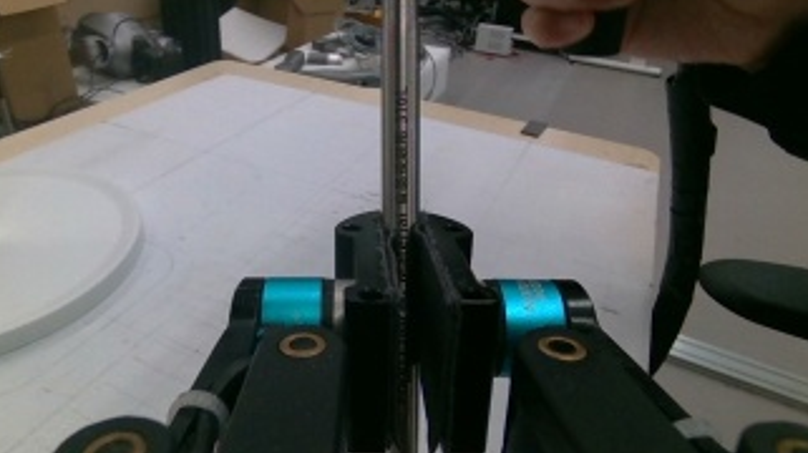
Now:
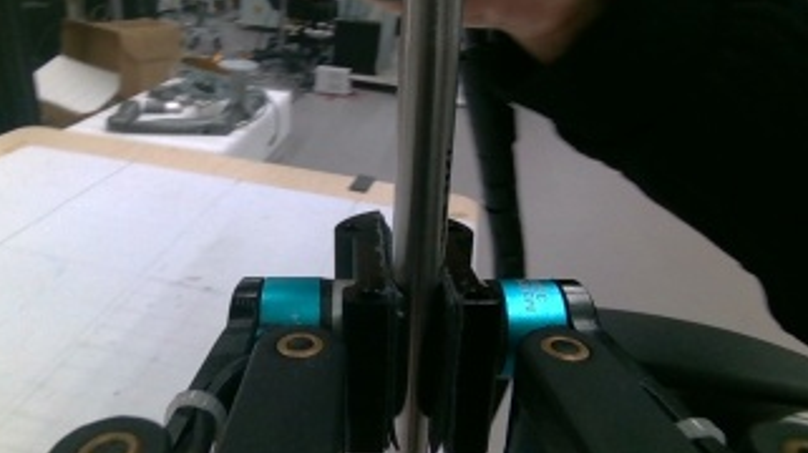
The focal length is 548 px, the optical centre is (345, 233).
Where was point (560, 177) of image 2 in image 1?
[749, 156]
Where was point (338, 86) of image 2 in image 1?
[498, 46]
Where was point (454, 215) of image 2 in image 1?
[634, 164]
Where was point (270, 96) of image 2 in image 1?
[429, 52]
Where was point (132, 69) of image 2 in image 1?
[298, 21]
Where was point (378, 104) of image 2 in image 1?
[541, 65]
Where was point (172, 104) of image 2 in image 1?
[333, 56]
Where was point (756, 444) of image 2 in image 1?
on the gripper
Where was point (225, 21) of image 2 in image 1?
out of view
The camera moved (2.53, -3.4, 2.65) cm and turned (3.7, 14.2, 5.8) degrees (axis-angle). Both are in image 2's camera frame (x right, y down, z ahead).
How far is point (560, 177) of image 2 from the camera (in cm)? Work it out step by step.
Same point in image 1: (749, 156)
Lens distortion: small
Corrected for the turn = (749, 156) rotated by (-3.7, -14.2, -5.8) degrees = (560, 171)
Parallax in y = 171 - 177 = -6 px, too small to triangulate
Estimated depth ~ 254.6 cm
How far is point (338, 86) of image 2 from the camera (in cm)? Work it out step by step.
Same point in image 1: (498, 46)
Lens distortion: small
Corrected for the turn = (498, 46) rotated by (-3.7, -14.2, -5.8) degrees = (340, 83)
Parallax in y = 83 - 86 = -3 px, too small to triangulate
Estimated depth ~ 348.3 cm
